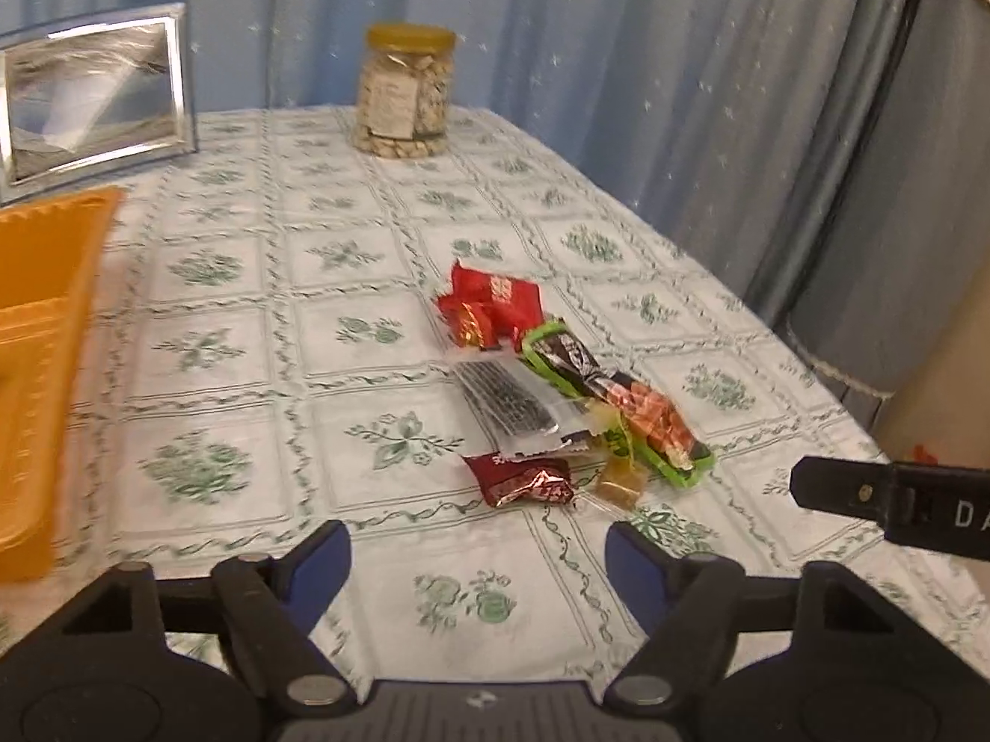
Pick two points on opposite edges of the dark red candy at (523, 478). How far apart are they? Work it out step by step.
Physical span ≈ 4.2 cm
Edges: (476, 481), (571, 476)
Apparent span = √((571 - 476)² + (481 - 476)²) = 95 px
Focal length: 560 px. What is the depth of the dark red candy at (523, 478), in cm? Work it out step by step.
Depth = focal length × physical span / apparent span = 560 × 4.2 / 95 = 24.8 cm
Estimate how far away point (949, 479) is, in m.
0.101
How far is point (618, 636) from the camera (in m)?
0.199
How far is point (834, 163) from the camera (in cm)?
99.8
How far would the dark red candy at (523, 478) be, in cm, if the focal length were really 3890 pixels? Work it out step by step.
Depth = focal length × physical span / apparent span = 3890 × 4.2 / 95 = 172.0 cm
